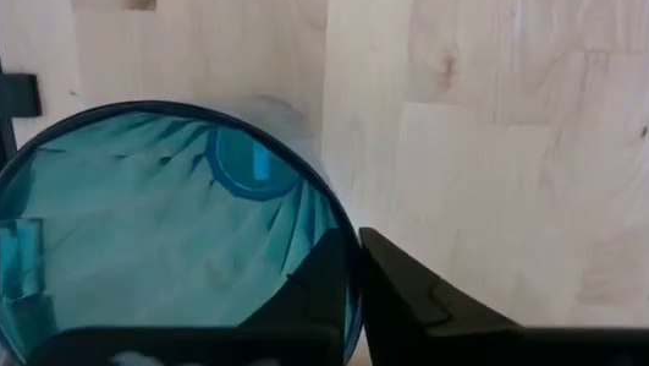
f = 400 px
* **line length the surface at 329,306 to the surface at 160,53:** 200 millimetres
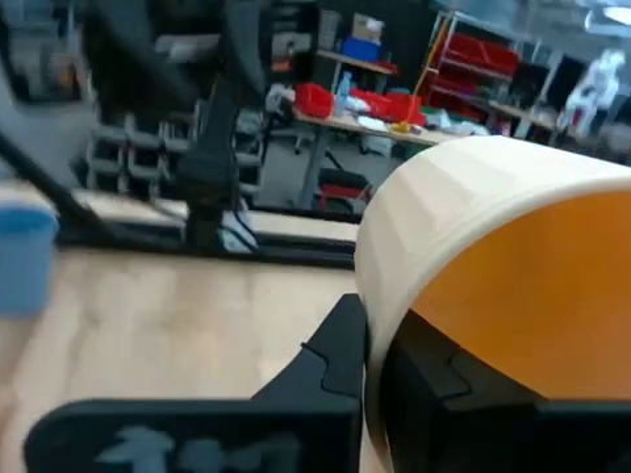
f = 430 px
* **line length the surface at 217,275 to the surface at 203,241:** 62 millimetres
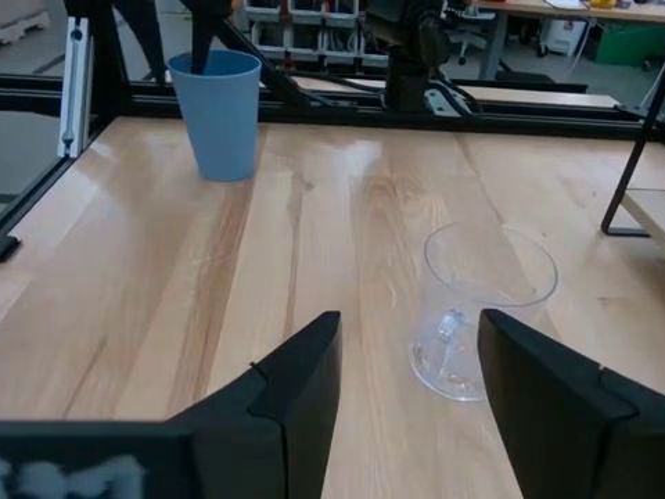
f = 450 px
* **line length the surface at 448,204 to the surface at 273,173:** 180 millimetres
